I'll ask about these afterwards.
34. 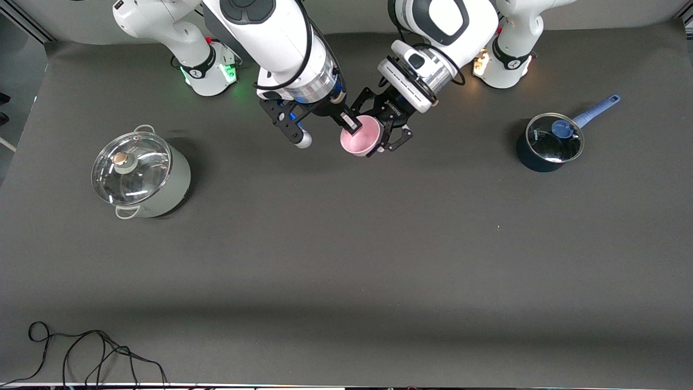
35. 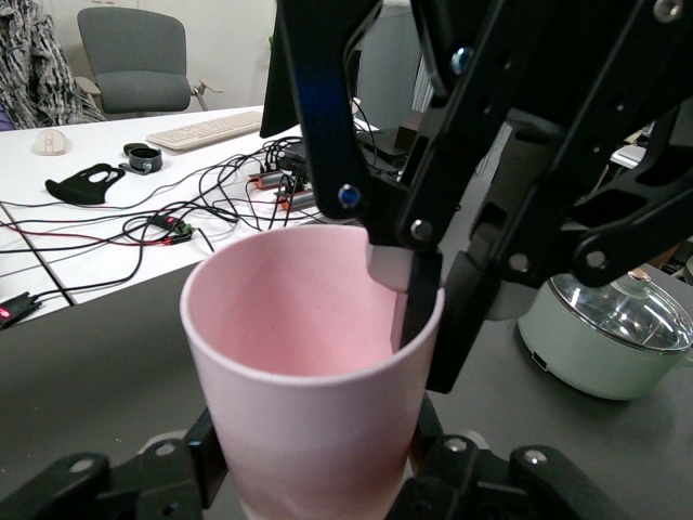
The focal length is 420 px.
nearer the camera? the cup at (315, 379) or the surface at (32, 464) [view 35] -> cup at (315, 379)
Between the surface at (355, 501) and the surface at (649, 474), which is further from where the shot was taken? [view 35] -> surface at (649, 474)
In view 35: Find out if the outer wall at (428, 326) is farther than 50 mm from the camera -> Yes.
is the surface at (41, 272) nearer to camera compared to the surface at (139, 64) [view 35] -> Yes.
